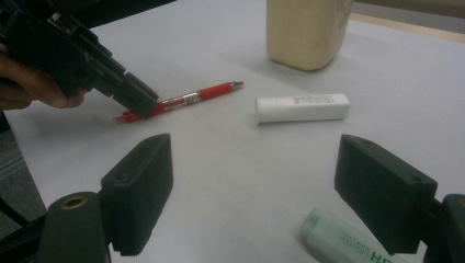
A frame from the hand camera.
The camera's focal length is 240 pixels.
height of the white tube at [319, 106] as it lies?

1.0 inches

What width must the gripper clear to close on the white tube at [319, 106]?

0.9 inches

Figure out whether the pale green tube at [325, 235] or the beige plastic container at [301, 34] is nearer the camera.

The pale green tube

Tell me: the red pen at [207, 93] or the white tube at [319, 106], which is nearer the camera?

The white tube

